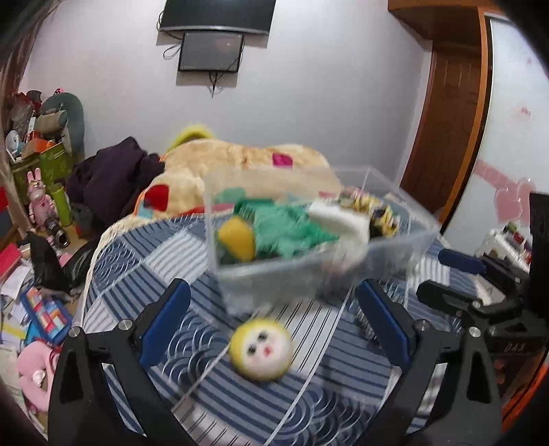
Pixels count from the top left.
Input: Camera distance of the bed cover at (137,268)?
A) 41 centimeters B) 21 centimeters C) 79 centimeters D) 154 centimeters
Output: B) 21 centimeters
Input: Camera distance of the white cloth at (343,220)?
A) 21 centimeters B) 40 centimeters
Output: A) 21 centimeters
Input: Camera distance of the spot at pixel (404,291)?
A) 14 centimeters B) 9 centimeters C) 33 centimeters D) 21 centimeters
Output: D) 21 centimeters
Input: Camera distance of the green knit glove at (292,230)?
A) 18 centimeters B) 8 centimeters
Output: A) 18 centimeters
Input: Camera distance of the beige quilt at (240,161)?
A) 154 centimeters B) 337 centimeters C) 70 centimeters
Output: C) 70 centimeters
